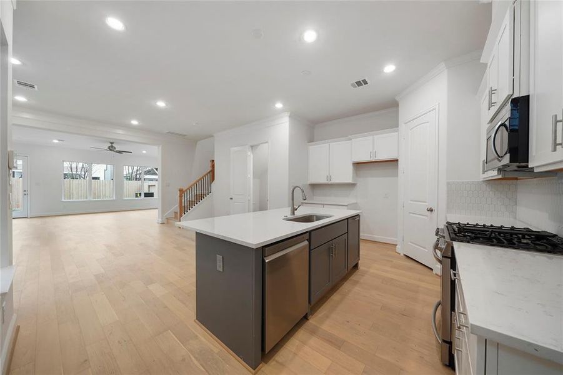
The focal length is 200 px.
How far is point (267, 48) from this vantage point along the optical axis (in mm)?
2479

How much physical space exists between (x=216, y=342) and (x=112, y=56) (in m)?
3.53

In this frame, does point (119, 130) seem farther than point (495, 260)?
Yes

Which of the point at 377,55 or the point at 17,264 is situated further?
the point at 17,264

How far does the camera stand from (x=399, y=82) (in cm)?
330

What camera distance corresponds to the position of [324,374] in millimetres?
1353

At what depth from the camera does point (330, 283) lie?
2264 millimetres

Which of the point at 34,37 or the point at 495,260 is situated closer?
the point at 495,260

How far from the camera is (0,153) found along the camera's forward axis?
4.69 feet

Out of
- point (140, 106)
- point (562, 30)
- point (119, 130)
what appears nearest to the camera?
point (562, 30)

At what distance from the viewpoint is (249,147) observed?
18.2 ft

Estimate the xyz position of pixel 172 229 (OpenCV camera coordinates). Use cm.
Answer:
(-309, 120, 579)

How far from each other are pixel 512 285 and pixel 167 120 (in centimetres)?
637

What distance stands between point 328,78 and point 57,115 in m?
6.22

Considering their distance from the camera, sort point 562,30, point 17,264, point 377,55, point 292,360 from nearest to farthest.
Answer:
point 562,30
point 292,360
point 377,55
point 17,264

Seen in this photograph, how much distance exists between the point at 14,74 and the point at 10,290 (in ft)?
10.9

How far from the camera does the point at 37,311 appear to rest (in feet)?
6.59

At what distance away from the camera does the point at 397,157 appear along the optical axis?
3885mm

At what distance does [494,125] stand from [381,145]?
9.30 feet

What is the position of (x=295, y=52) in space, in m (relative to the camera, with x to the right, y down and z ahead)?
(0.18, -1.69, 2.56)

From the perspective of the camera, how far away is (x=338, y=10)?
1952 mm

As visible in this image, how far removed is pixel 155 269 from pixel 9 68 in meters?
2.61

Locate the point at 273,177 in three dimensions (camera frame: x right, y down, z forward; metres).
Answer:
(-0.20, -0.24, 4.98)
